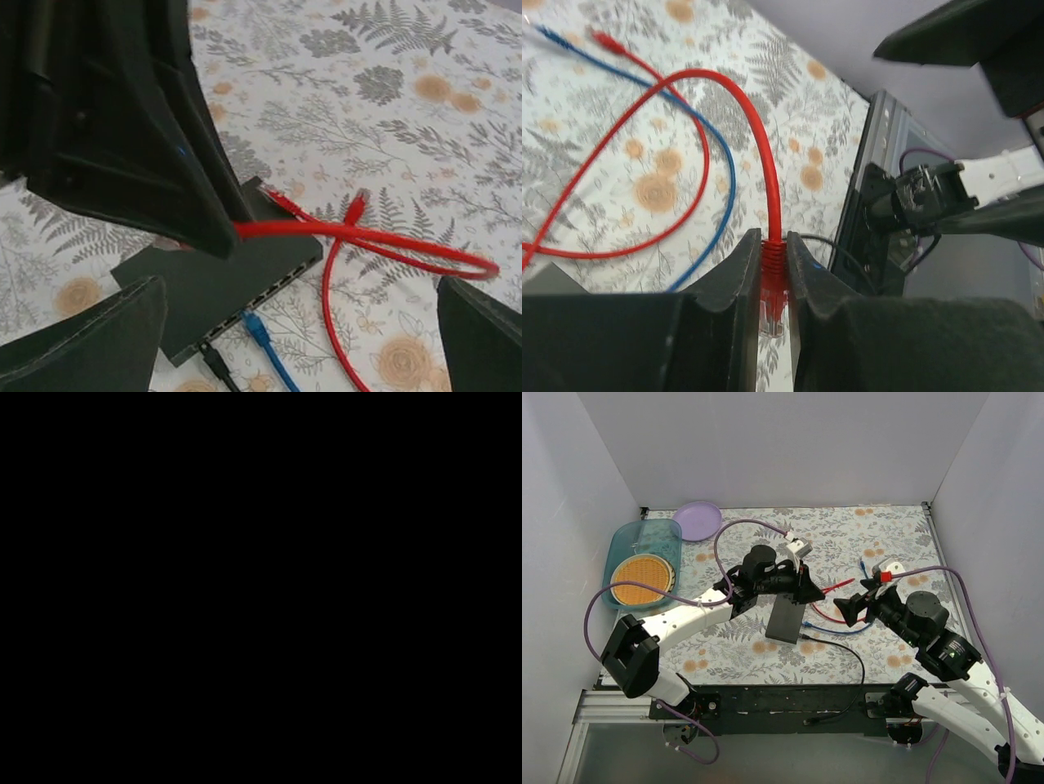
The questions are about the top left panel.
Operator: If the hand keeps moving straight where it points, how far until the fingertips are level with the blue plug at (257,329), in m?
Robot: 0.114 m
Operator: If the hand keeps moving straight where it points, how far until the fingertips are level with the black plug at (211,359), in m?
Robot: 0.089 m
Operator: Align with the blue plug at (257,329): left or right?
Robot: left
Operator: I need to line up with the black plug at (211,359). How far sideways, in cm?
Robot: left by 7.3 cm
